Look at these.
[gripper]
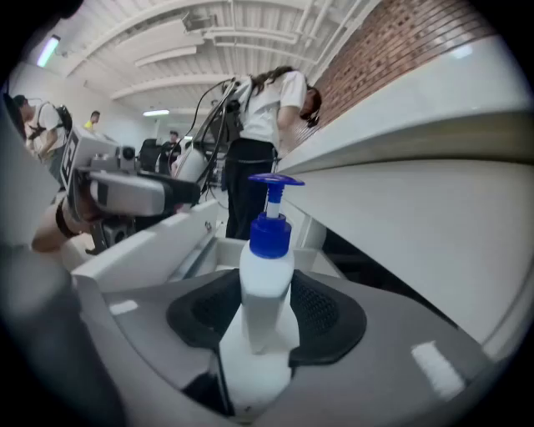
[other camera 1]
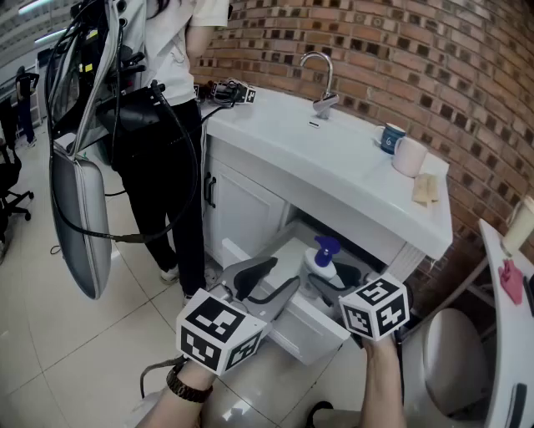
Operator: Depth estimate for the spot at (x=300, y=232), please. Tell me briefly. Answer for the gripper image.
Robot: About 27.3cm from the camera.
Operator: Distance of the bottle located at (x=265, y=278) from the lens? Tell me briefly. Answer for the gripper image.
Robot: About 8.1cm.
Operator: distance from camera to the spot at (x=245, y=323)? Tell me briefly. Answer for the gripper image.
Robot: Depth: 9.6cm.
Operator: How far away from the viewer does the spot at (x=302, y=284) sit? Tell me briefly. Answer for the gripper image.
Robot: It's roughly 7.8cm from the lens.
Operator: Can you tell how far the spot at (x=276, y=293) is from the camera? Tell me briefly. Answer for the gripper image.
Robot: 8.0cm from the camera.
